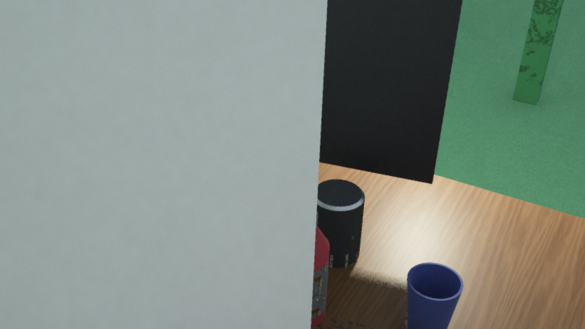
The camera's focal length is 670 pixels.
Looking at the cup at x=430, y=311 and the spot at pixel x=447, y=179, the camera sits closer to the cup at x=430, y=311.
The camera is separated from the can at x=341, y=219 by 90 centimetres.
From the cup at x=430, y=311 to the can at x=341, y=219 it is 17 centimetres.
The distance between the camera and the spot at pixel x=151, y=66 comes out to 40 centimetres.
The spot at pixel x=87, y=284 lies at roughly 45 centimetres from the camera.
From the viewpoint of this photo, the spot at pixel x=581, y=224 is 105 centimetres away.
